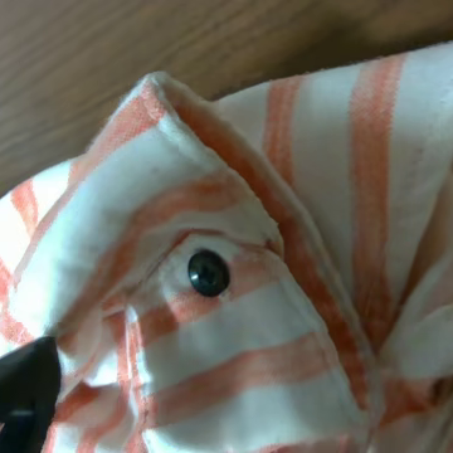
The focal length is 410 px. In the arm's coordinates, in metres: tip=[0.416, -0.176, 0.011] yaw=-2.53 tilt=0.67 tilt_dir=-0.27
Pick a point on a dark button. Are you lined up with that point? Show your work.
Dark button: at (206, 273)
Where the gripper would land if it went straight down: (254, 374)
Error right in the picture ≈ -0.008 m
Error up in the picture ≈ 0.024 m
Picture right, in the arm's axes = (cos(yaw), sin(yaw)) = (cos(-2.53), sin(-2.53)) = (-0.819, -0.574)
Picture up, in the arm's axes = (-sin(yaw), cos(yaw)) = (0.574, -0.819)
Move = error right × picture right + error up × picture up = -0.008 × (-0.819, -0.574) + 0.024 × (0.574, -0.819) = (0.020, -0.015) m
Target = tip + move = (0.416, -0.176) + (0.020, -0.015) = (0.436, -0.191) m
Length of the move = √(0.020² + (-0.015)²) = 0.025 m
Lined up (within 0.02 m)? 0.025 ≥ 0.02, so no
